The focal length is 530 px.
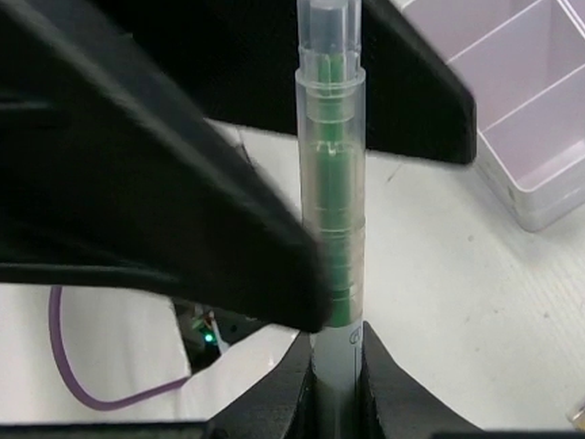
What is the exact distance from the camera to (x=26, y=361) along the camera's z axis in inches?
22.46

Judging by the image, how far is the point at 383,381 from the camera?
0.310 feet

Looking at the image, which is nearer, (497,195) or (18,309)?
(497,195)

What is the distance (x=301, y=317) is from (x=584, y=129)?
414 mm

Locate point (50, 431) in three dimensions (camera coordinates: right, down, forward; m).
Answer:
(-0.016, 0.014, 0.035)

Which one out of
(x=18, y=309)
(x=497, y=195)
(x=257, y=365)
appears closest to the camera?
(x=497, y=195)

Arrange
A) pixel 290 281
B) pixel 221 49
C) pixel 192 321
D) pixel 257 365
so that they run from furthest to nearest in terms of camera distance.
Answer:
pixel 192 321, pixel 257 365, pixel 221 49, pixel 290 281

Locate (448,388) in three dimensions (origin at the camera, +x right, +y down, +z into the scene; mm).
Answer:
(115, 125, 378)

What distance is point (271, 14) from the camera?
9.1 cm

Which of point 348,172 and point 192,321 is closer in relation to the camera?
point 348,172

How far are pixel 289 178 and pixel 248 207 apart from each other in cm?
47.8

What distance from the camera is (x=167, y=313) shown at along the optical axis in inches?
20.55

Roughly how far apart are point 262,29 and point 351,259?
0.04 metres

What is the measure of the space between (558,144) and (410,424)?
1.283ft

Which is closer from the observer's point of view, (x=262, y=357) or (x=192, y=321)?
(x=262, y=357)

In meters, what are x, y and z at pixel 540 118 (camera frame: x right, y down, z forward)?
(0.177, -0.072, 0.368)

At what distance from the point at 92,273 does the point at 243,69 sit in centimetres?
4.6

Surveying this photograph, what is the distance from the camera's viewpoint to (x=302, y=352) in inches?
4.48

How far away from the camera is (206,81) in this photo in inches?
4.22

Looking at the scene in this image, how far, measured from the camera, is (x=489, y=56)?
14.80 inches

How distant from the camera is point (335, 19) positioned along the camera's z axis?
7.2 cm

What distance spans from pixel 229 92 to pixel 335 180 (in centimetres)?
3.8

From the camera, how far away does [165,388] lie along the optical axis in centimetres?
48.3
